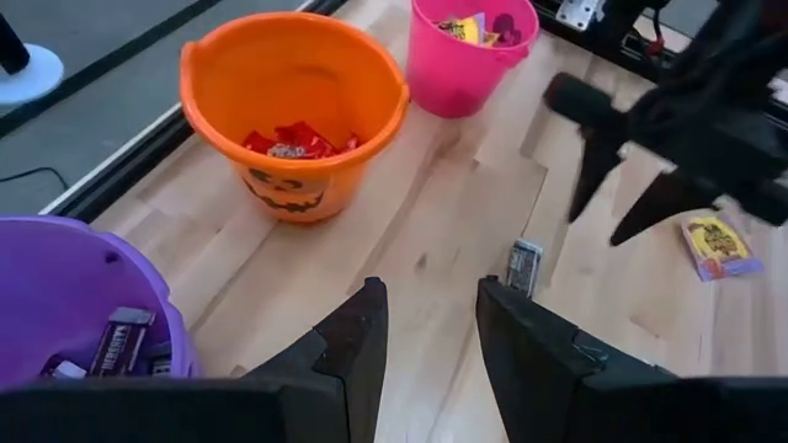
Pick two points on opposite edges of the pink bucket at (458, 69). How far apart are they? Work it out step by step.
Physical size ≈ 12.8 cm
Opposite edges: (408, 59), (521, 59)
Size in pixels = 521 - 408 = 113 px
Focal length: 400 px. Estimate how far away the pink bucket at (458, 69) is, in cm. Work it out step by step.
Depth = focal length · physical size / size in pixels = 400 · 12.8 / 113 = 45.3 cm
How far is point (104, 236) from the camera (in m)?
0.22
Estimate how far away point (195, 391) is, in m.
0.04
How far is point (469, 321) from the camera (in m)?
0.38
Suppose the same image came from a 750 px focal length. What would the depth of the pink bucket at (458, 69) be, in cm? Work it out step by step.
Depth = focal length · physical size / size in pixels = 750 · 12.8 / 113 = 85.0 cm
